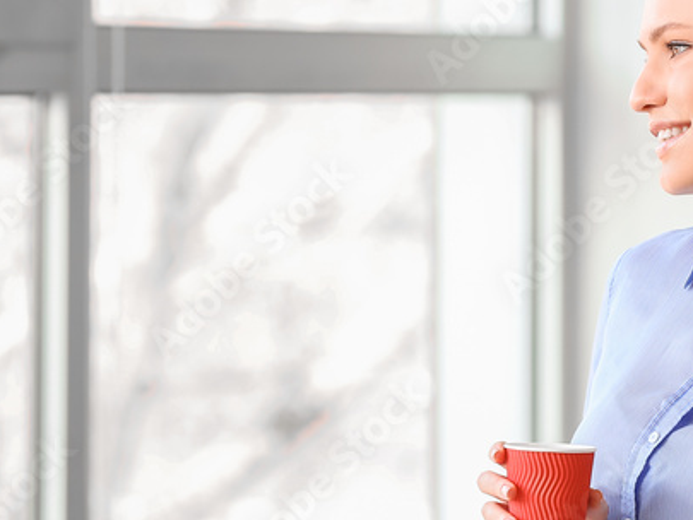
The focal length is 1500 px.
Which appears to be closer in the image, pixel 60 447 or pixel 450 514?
pixel 60 447

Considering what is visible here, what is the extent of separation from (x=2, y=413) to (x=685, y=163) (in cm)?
134

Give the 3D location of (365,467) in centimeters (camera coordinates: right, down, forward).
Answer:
(3, 38, 275)

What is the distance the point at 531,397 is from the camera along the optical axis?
9.40 feet

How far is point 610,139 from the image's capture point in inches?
107

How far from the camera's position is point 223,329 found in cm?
255

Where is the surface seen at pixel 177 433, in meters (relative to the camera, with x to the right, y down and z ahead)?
(-0.28, 0.29, 2.51)

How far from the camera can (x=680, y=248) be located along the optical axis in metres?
1.54

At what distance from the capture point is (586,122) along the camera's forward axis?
111 inches

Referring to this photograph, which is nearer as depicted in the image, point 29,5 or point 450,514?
point 29,5

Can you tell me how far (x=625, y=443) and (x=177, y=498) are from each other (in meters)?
1.26

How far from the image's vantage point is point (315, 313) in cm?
267

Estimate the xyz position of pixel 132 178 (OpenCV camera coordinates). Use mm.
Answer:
(-345, -132, 2446)

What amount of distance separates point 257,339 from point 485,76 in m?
0.64

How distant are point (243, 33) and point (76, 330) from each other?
56cm

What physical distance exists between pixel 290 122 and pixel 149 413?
555 millimetres

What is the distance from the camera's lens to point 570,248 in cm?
284

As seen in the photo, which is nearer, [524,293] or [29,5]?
[29,5]

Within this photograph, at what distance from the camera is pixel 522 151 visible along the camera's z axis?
2845 millimetres

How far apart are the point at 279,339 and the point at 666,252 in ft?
3.83

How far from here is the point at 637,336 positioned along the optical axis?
4.89 ft
